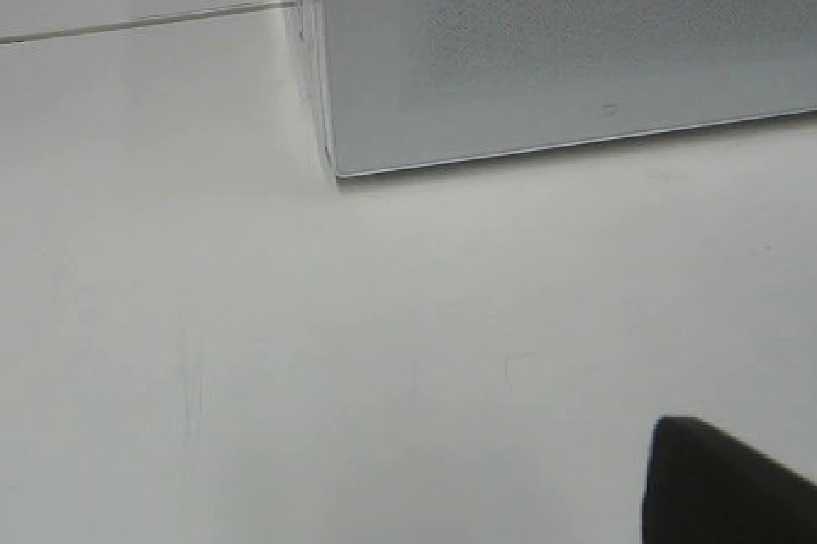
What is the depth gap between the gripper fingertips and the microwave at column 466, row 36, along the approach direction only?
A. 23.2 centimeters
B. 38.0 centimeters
B. 38.0 centimeters
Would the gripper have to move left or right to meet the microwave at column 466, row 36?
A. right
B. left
A. right
